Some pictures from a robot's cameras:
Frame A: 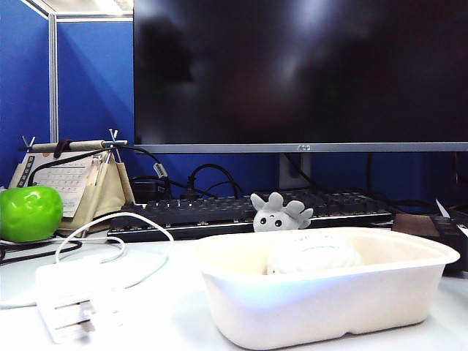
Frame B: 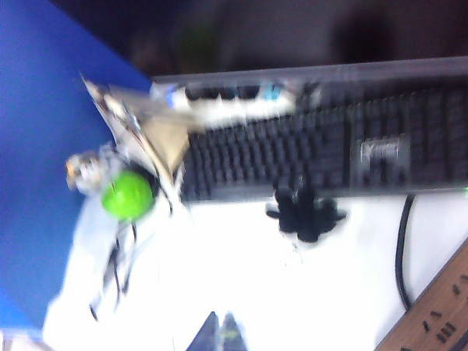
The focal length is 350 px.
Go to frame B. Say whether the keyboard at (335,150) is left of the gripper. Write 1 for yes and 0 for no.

0

